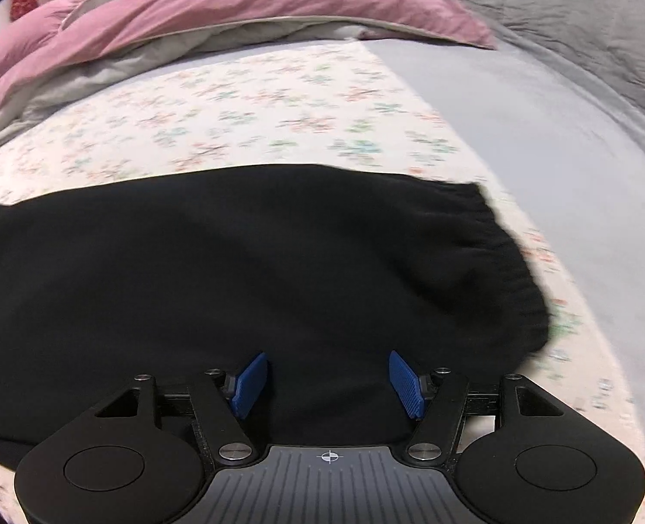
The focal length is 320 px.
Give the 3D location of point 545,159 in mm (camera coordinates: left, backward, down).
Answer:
(-235, -271, -114)

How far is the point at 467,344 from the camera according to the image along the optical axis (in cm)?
12.8

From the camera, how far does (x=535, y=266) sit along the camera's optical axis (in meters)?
0.181

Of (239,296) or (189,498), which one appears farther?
(239,296)

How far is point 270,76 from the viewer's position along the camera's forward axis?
39.4 centimetres

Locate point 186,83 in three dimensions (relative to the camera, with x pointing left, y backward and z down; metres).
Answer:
(0.212, -0.415, -0.279)

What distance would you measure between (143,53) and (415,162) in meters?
0.579

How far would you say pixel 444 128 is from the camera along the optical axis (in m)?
0.293

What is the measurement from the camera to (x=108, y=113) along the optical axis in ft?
1.223

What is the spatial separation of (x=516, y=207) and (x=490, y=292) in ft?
0.417

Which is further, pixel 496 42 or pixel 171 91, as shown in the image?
pixel 496 42

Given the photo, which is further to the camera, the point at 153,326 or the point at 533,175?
the point at 533,175

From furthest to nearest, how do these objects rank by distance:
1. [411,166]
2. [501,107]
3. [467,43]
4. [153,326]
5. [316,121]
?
[467,43]
[501,107]
[316,121]
[411,166]
[153,326]

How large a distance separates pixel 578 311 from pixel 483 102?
31.6 cm

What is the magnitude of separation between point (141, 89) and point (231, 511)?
23.22 inches

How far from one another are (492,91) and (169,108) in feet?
1.482

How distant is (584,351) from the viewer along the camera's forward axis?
0.460 ft

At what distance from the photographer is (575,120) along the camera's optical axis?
35.9 cm

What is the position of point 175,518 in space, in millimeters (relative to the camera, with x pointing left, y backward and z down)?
(24, -36, 40)

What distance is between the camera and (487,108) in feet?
1.110

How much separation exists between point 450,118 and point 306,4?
414 millimetres

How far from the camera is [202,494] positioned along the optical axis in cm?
4.3

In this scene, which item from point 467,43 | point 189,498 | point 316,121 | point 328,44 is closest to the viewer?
point 189,498
